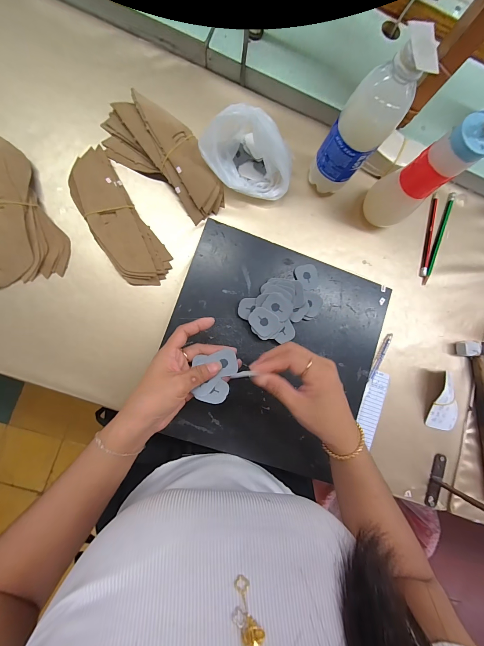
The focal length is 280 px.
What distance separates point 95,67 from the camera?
41.6cm

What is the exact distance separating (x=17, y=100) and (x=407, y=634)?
0.688 m

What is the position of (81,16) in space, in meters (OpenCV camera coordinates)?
(-0.239, -0.457, 0.416)

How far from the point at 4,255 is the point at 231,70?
42.6cm

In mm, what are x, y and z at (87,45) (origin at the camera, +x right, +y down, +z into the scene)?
(-232, -415, 418)

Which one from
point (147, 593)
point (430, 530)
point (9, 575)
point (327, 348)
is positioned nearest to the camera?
point (147, 593)

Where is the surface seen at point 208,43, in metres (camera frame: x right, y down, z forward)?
(-0.049, -0.415, 0.415)

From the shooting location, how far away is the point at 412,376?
1.490 feet

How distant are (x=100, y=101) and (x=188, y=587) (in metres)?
0.576

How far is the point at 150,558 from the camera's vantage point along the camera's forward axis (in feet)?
0.632

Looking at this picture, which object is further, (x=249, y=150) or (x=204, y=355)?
(x=249, y=150)

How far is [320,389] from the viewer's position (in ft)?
0.895

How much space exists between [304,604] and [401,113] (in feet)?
1.476

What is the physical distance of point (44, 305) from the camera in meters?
0.384

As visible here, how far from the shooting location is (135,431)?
0.280m

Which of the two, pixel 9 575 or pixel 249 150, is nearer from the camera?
pixel 9 575

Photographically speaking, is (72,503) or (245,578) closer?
(245,578)

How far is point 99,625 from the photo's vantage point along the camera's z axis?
6.39 inches

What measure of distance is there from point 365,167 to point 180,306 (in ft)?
1.221

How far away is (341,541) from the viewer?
22.7 cm

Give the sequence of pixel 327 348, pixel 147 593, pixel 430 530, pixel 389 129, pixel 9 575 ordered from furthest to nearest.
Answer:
pixel 430 530, pixel 327 348, pixel 389 129, pixel 9 575, pixel 147 593

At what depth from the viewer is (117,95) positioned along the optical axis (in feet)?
1.367

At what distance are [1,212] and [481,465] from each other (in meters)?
0.793
